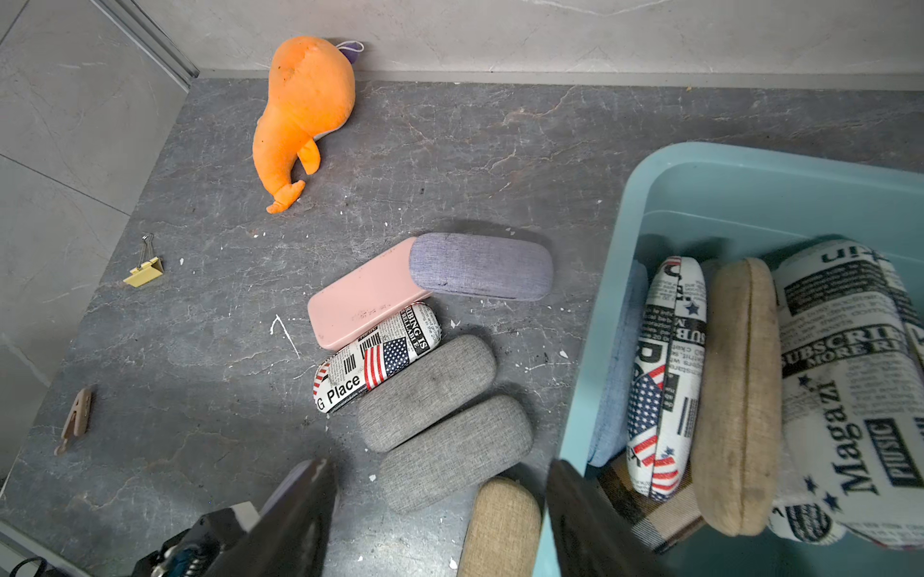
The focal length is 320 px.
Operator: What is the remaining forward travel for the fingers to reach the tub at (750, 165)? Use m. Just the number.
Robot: 0.140
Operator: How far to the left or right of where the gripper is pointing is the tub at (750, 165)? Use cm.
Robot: right 17.9
